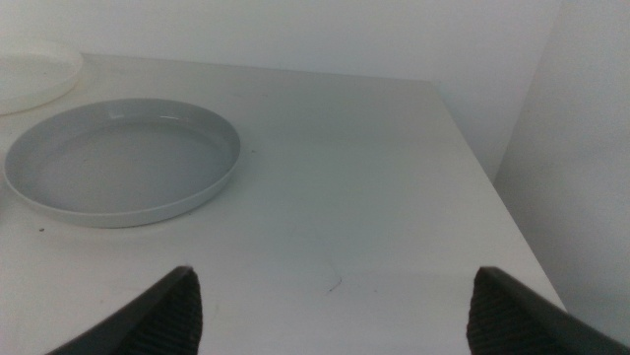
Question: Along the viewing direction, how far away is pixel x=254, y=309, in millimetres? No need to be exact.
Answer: 284 millimeters

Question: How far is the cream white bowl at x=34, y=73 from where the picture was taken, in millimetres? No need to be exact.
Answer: 531 millimeters

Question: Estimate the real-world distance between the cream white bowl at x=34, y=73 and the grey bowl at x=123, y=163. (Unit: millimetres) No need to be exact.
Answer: 238 millimeters

